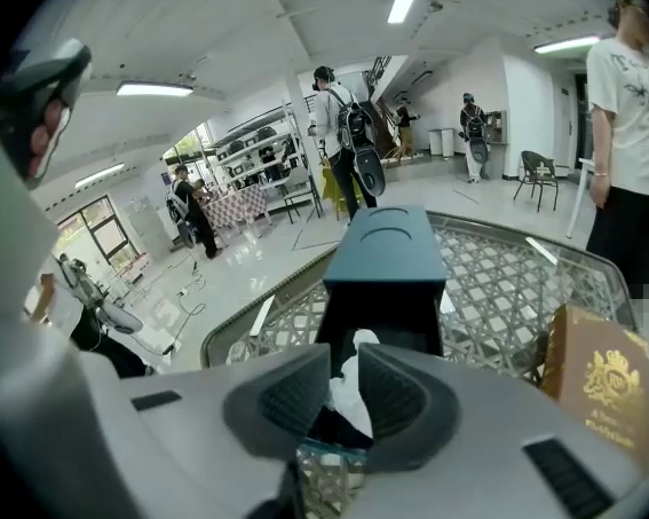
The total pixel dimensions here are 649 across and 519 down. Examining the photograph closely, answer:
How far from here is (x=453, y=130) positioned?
9.877 ft

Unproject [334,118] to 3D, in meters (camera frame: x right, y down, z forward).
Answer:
(0.064, -1.202, 1.226)

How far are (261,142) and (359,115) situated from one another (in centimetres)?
237.9

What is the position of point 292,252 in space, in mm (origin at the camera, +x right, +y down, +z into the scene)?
(-370, -79, 1979)

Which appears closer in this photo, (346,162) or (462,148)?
(346,162)

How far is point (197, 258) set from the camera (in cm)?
286.6

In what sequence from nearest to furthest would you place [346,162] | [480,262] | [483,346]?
[483,346]
[480,262]
[346,162]

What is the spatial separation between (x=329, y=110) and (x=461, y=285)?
163.0 centimetres

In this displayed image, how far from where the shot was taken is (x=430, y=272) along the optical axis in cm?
17.6

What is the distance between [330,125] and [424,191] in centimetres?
196.0

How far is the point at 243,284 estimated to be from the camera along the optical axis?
1734 mm

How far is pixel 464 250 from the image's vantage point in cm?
29.0

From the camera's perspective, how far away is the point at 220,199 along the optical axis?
2.35 m

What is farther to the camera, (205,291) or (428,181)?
(428,181)

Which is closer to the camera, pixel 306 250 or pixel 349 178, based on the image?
pixel 349 178

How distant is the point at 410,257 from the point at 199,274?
2852mm

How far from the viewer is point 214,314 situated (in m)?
1.46

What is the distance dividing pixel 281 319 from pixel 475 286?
1.111 feet

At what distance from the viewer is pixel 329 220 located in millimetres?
2436

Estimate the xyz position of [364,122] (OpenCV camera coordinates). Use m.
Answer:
(0.316, -1.166, 1.200)

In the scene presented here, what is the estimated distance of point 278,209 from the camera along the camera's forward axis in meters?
3.68

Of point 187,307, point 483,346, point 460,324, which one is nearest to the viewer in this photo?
point 483,346

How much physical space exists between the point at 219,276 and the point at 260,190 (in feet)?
5.15
